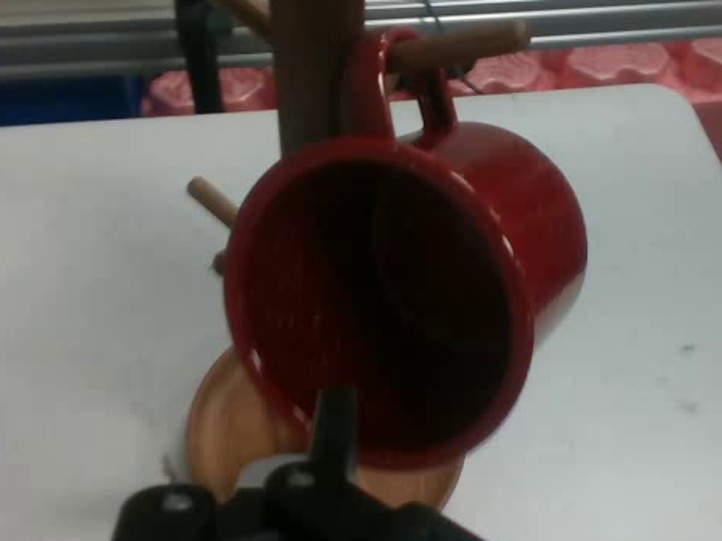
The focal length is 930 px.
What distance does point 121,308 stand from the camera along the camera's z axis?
1.812 feet

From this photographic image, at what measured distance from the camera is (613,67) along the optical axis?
3.324 feet

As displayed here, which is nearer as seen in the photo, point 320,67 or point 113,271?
point 320,67

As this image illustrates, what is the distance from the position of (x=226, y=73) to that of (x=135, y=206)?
0.424m

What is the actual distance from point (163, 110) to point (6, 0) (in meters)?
0.253

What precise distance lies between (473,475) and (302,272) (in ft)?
0.722

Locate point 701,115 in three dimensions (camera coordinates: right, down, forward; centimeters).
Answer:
(38.9, -17.8, 105.3)

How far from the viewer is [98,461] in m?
0.490

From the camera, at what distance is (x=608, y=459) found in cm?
49.2

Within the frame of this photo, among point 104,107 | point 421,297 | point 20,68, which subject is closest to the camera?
point 421,297

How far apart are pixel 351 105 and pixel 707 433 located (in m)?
0.320

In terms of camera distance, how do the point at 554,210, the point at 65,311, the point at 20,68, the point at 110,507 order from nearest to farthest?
the point at 554,210, the point at 110,507, the point at 65,311, the point at 20,68

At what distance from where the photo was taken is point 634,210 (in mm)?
605

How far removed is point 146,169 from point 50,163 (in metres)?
0.062

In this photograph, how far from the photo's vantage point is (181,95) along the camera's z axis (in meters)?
0.994

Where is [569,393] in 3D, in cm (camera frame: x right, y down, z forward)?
(11.6, 6.8, 51.7)

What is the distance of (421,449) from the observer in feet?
0.889

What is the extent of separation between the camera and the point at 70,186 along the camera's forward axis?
0.612 meters

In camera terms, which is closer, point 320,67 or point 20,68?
point 320,67

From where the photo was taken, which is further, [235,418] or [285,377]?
[235,418]

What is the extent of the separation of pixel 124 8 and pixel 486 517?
514 mm

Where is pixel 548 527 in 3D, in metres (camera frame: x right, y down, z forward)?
(0.093, 0.128, 0.469)

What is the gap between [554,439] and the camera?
1.636 ft
